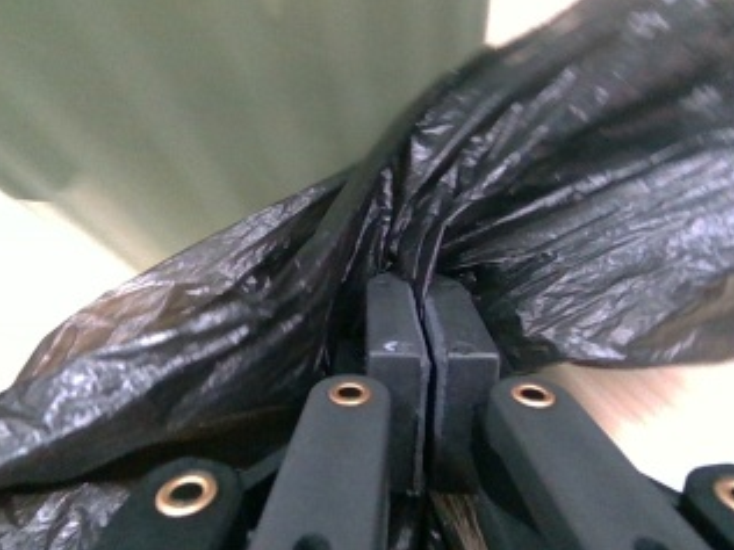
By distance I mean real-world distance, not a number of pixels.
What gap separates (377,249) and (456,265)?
0.68 inches

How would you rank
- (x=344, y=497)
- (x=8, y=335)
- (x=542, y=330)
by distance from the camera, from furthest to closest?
(x=8, y=335) > (x=542, y=330) > (x=344, y=497)

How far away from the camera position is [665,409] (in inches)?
5.76

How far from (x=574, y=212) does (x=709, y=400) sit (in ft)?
0.27

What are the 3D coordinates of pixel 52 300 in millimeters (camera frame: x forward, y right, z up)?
(201, -127, -10)

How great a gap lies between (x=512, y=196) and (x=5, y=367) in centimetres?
19.2

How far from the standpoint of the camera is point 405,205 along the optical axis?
0.11 meters

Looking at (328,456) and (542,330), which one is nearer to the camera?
(328,456)

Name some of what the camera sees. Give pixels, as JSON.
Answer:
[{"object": "black bag", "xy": [612, 214]}]

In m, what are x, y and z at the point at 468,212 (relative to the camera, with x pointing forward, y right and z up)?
(0.104, 0.021, 0.013)

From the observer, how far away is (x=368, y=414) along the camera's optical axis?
0.07m

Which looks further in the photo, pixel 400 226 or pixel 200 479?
pixel 400 226

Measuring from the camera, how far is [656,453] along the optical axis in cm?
14.1

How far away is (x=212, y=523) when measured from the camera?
0.05 m

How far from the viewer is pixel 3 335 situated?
0.20 m

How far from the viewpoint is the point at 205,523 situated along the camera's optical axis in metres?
0.05

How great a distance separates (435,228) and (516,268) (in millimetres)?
20

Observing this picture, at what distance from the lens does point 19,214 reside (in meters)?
0.23
